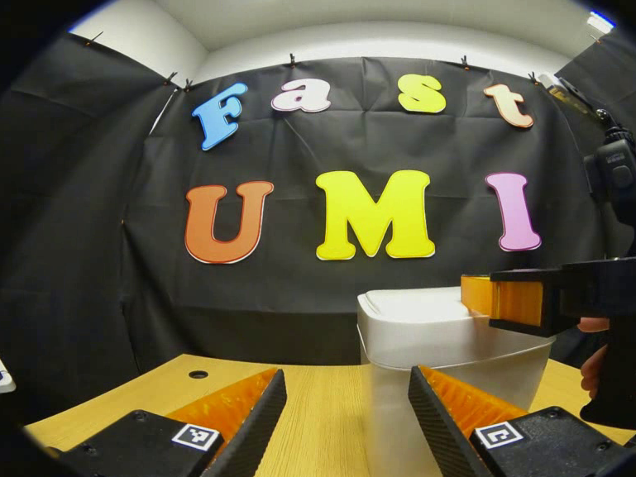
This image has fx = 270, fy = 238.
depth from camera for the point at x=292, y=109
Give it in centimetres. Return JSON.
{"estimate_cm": 80.1}
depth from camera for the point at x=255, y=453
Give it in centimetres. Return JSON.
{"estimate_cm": 7.2}
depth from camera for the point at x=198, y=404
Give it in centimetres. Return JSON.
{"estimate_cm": 9.0}
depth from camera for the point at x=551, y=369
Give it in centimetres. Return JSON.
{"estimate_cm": 35.7}
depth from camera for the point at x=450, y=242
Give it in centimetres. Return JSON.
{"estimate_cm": 66.0}
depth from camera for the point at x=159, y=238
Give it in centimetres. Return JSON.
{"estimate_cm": 72.8}
